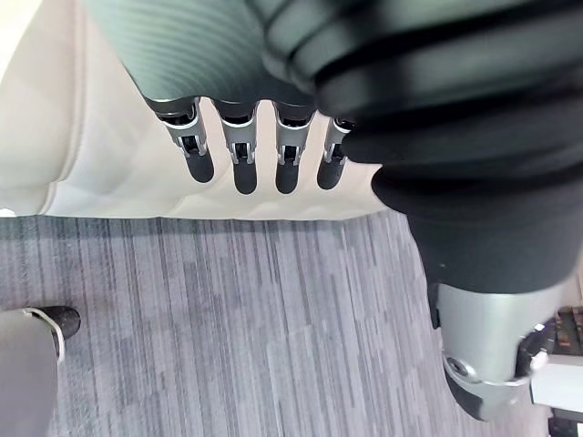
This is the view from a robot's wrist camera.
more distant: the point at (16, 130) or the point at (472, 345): point at (16, 130)
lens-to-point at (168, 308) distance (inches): 25.0
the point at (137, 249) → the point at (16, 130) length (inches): 18.7
